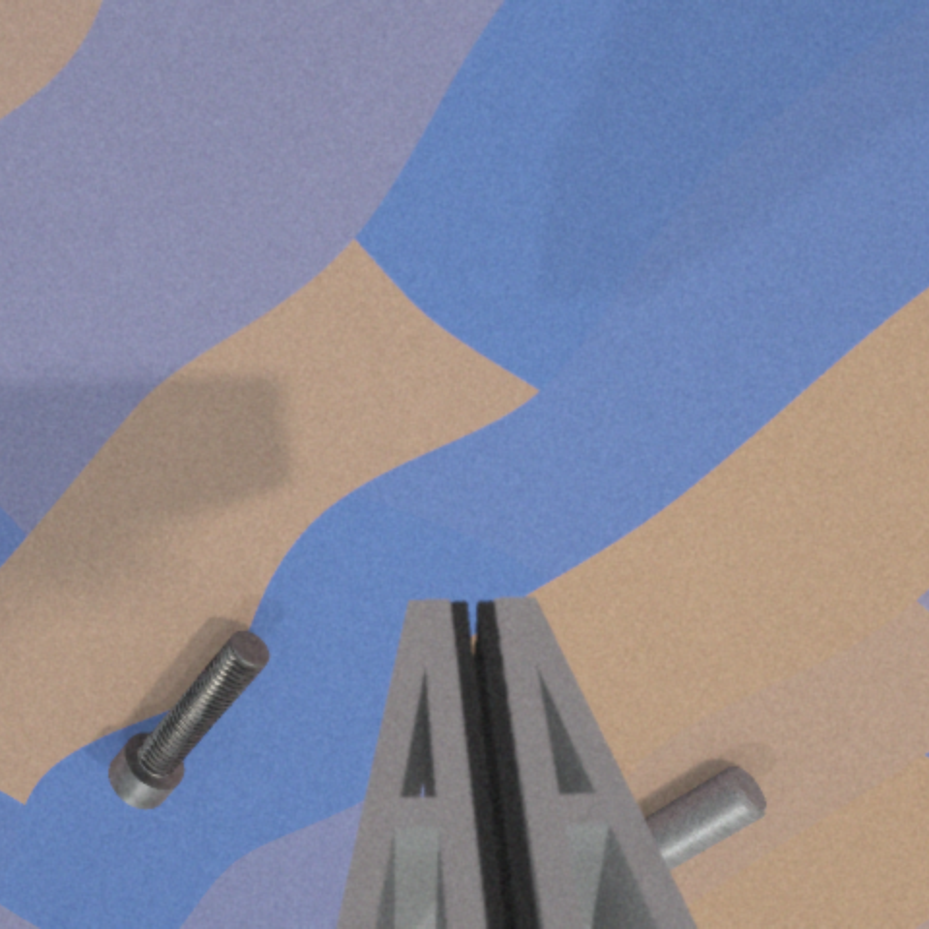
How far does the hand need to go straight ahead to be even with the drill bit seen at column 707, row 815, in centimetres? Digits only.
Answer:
2.8
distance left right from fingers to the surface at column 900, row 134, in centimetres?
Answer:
4.4 to the right
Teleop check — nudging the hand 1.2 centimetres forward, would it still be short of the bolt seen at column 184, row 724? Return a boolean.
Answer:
true
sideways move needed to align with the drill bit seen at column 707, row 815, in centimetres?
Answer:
4.1 to the right
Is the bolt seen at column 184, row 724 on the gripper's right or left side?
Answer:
left
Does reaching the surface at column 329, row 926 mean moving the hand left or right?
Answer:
left
